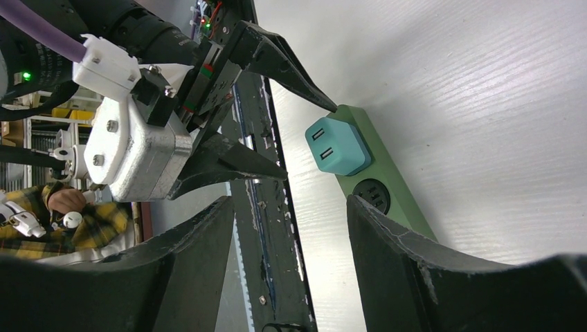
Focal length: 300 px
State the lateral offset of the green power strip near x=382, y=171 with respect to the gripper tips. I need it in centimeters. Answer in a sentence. The off-center distance of the green power strip near x=382, y=171 from the gripper centerline is 7.7 centimeters right.
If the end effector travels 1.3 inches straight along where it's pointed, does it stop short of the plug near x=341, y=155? Yes.
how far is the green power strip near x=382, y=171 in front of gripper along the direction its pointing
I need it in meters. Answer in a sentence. The remaining forward travel before the fingers are even with the green power strip near x=382, y=171 is 0.073 meters.
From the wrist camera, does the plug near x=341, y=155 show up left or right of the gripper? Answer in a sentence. The plug near x=341, y=155 is positioned to the gripper's right.
